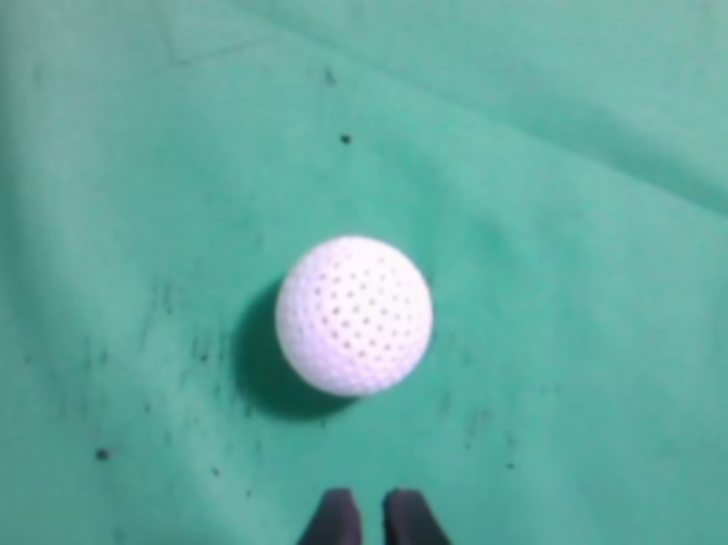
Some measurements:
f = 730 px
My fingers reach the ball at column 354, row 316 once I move zero centimetres to the left, zero centimetres up and six centimetres forward.
